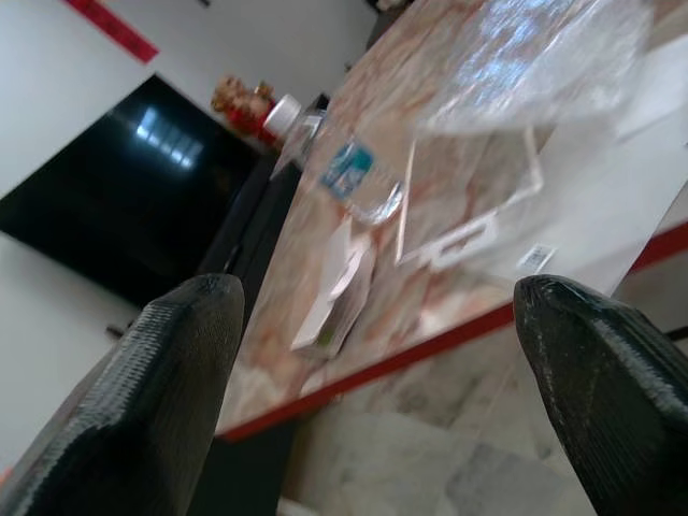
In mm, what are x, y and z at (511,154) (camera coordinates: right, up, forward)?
(112, 72, 299)

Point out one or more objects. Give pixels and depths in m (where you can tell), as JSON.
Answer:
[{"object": "clear plastic tray", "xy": [473, 198]}, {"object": "folded white paper", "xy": [339, 290], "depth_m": 0.339}, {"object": "crumpled clear plastic sheet", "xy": [536, 65]}]

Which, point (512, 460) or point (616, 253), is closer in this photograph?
point (616, 253)

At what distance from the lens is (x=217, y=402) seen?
0.084m

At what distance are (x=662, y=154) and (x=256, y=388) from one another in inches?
14.46

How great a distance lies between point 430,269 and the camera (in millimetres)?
298

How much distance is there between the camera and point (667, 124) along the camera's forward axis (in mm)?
212

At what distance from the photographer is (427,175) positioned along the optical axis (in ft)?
1.233

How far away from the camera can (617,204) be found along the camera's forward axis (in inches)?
8.15

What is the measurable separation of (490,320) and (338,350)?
126mm

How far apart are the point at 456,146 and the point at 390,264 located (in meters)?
0.116

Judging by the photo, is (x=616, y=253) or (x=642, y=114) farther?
(x=642, y=114)

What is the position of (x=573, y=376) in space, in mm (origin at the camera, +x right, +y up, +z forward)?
(39, -20, 76)

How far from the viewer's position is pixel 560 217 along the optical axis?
231mm

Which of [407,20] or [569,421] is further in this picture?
[407,20]

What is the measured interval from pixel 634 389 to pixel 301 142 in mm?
320

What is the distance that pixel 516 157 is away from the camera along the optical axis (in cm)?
29.2

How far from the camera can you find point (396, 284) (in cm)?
32.1
